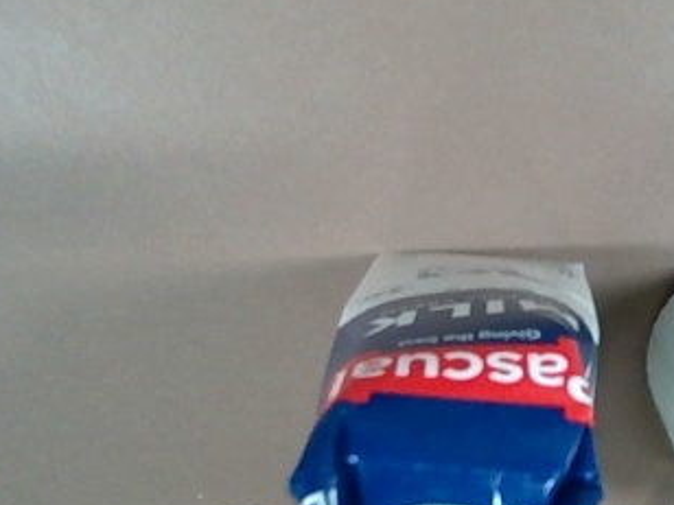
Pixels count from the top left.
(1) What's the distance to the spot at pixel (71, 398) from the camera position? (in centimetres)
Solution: 34.4
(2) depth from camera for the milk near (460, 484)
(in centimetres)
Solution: 12.8
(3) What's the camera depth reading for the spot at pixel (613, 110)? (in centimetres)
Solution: 28.4
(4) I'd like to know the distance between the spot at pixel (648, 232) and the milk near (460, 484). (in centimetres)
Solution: 19.1
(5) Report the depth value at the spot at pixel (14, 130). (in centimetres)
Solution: 32.7
